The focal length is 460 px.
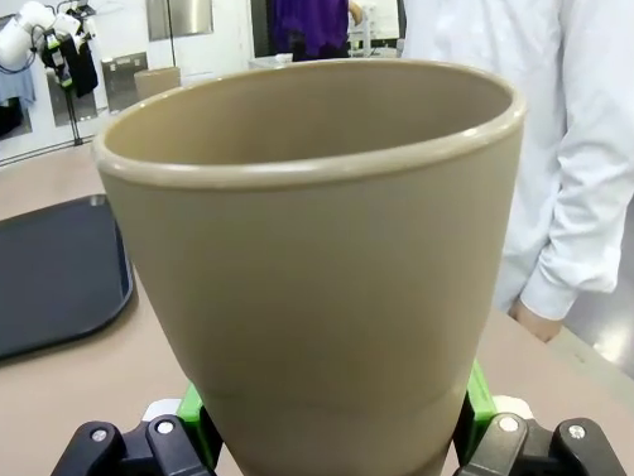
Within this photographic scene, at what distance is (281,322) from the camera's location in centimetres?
6.5

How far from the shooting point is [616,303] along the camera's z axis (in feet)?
5.784

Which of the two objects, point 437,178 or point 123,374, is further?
point 123,374

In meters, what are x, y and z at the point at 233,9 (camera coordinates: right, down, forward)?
(-0.778, -2.069, 3.768)

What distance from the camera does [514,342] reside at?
0.333 metres

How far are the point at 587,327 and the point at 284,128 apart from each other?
6.440 ft

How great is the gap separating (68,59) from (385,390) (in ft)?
3.503

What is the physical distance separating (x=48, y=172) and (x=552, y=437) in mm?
947

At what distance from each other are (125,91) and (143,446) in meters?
4.169

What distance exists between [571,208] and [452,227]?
0.549 meters

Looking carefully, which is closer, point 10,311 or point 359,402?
point 359,402

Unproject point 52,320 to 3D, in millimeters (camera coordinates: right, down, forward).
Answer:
(-249, 77, 378)

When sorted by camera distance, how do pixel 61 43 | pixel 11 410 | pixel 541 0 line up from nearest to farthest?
pixel 11 410 < pixel 541 0 < pixel 61 43

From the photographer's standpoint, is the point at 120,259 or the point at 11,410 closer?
the point at 11,410

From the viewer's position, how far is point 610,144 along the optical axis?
458 mm

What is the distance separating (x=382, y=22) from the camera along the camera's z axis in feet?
9.324

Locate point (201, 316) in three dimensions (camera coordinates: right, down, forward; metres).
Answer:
(-0.018, 0.012, 0.069)

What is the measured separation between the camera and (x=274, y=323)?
0.066 metres

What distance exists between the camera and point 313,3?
199.8 centimetres

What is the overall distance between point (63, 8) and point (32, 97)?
80.4cm

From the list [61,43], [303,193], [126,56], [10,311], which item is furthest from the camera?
[126,56]

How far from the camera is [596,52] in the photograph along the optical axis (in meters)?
0.430

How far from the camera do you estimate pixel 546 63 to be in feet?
1.612
